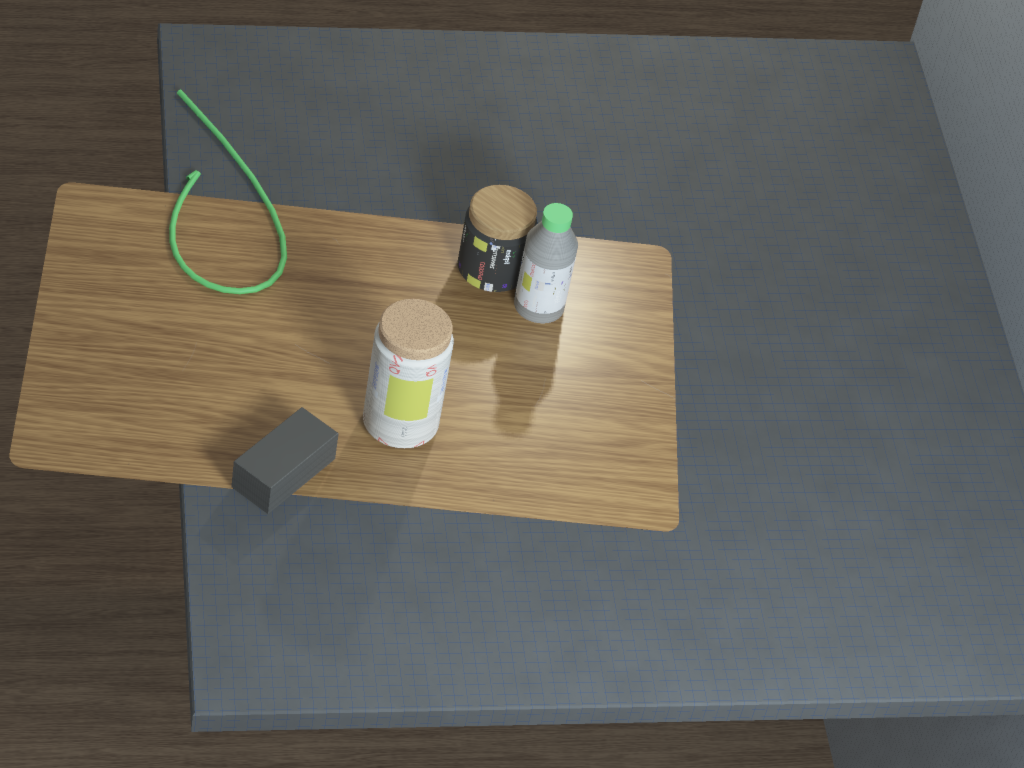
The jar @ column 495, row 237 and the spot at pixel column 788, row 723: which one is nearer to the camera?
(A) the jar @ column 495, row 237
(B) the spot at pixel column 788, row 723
A
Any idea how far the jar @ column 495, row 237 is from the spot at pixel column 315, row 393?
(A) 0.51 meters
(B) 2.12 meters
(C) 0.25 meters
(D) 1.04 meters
C
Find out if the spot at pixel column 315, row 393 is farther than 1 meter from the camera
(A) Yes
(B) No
A
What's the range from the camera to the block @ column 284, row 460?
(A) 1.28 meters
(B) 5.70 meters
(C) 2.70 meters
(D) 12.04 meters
C
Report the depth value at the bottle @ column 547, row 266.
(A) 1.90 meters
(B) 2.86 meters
B
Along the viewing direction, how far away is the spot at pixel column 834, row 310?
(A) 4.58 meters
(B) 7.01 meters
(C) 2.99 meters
C
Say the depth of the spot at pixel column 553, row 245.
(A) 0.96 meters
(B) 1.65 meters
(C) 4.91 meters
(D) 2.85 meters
D
